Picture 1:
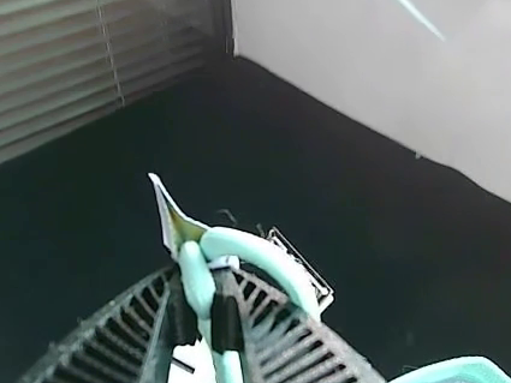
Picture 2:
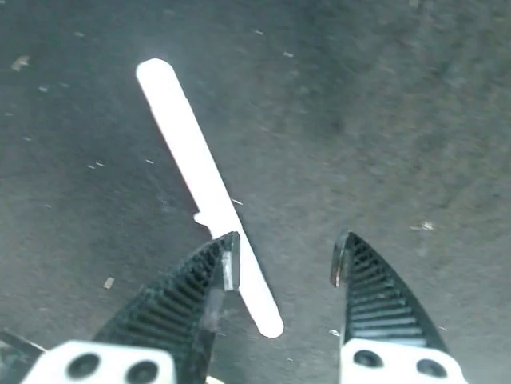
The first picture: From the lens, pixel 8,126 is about 0.688 m away.
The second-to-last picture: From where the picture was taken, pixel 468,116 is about 0.592 m away.
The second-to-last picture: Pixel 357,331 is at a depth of 0.499 m.
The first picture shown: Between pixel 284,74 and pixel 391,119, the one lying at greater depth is pixel 284,74.
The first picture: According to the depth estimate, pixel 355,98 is 0.728 m from the camera.
